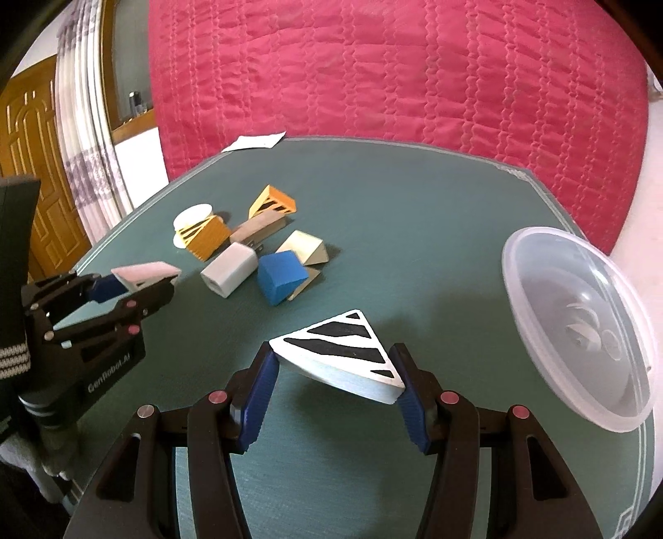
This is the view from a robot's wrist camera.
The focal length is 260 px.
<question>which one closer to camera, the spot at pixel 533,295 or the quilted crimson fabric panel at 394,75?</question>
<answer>The spot at pixel 533,295.</answer>
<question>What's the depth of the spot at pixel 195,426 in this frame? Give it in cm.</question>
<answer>Somewhere near 5.8 cm.</answer>
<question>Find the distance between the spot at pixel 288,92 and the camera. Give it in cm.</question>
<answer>Depth: 53.3 cm.</answer>
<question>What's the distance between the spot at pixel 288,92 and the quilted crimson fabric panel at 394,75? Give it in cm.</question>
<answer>Close to 27.7 cm.</answer>
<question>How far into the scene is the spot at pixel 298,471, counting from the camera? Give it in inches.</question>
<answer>4.1 in from the camera.</answer>
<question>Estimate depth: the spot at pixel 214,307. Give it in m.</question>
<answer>Somewhere near 0.189 m.</answer>
